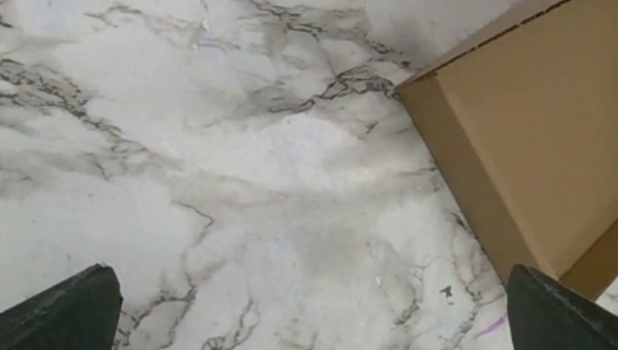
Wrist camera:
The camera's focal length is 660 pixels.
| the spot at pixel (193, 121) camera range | 0.255m |
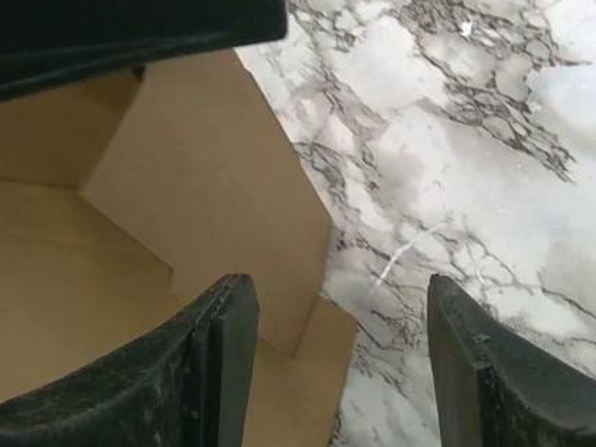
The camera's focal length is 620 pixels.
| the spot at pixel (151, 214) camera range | 0.150m |
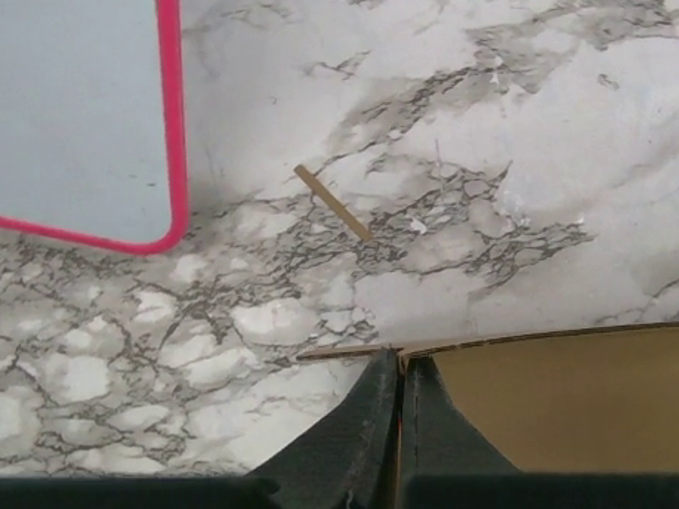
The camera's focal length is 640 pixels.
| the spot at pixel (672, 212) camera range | 0.322m |
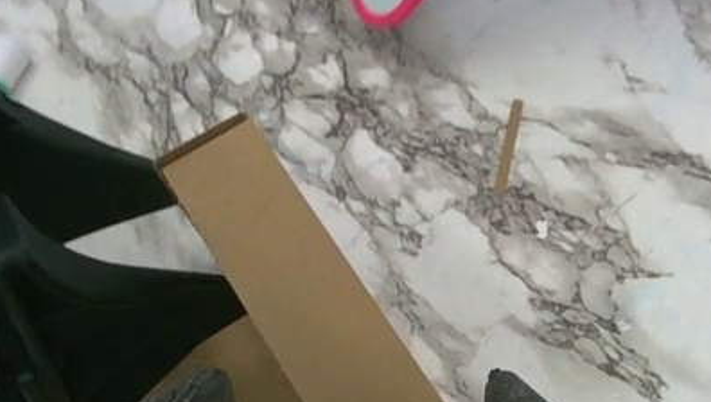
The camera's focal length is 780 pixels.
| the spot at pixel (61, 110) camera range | 0.408m |
